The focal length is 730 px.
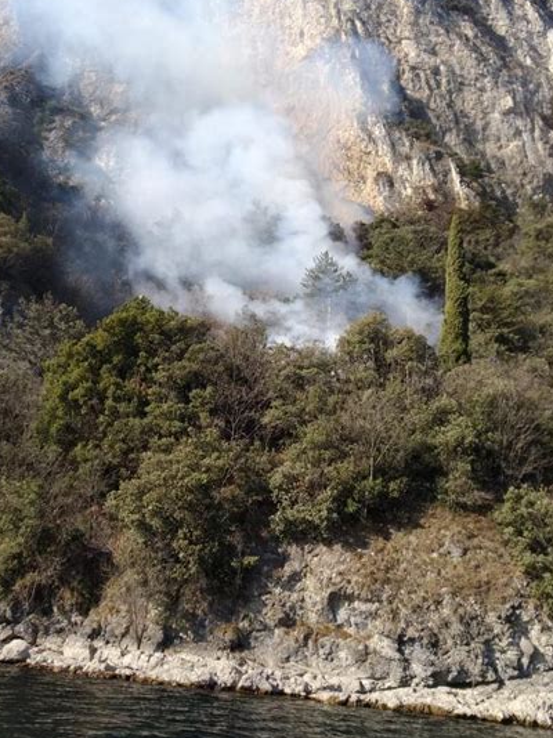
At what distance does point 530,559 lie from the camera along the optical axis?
81.6ft

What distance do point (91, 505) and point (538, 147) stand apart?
67.3 m

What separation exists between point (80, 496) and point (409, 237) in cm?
4170

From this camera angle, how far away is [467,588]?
82.9 feet

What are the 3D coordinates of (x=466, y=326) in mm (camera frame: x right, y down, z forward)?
(11632, -2589, 44625)

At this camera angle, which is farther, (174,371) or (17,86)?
(17,86)

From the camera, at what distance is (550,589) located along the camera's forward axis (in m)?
24.1

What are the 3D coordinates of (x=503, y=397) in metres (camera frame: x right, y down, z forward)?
(9.50, 1.18, 30.54)

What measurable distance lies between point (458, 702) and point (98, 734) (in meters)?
11.0

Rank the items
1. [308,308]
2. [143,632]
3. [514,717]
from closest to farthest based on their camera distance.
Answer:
[514,717]
[143,632]
[308,308]

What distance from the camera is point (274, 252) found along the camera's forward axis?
6507 centimetres

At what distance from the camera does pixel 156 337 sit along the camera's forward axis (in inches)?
1350

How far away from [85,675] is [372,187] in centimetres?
6058

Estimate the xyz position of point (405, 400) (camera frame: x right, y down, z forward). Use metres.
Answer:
(5.57, 1.33, 31.49)

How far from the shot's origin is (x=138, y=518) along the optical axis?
86.8 ft

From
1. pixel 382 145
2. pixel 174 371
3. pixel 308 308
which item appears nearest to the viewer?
pixel 174 371

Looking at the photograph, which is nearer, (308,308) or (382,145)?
(308,308)

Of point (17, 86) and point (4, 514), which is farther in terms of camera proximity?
point (17, 86)

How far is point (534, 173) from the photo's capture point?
3042 inches

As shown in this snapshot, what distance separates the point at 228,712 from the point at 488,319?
35458mm

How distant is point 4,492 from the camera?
30.2 m

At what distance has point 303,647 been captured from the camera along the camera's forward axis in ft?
81.5

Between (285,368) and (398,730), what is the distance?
18563mm
